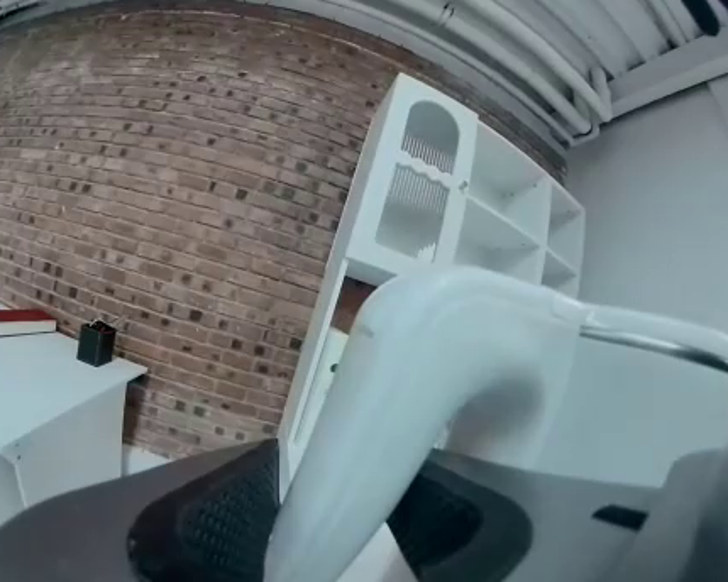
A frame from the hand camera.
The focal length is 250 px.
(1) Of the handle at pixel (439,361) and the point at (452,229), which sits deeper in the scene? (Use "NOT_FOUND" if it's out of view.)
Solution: The point at (452,229).
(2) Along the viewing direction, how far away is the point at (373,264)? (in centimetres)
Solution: About 66.4 cm.
